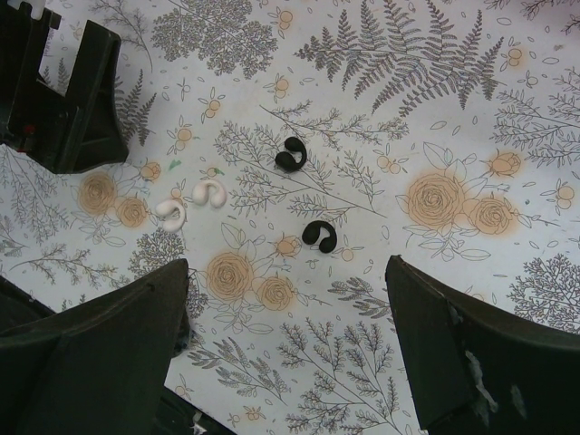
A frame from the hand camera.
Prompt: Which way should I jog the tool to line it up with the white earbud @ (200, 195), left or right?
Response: left

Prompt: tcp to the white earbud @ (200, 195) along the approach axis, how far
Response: around 0.124 meters

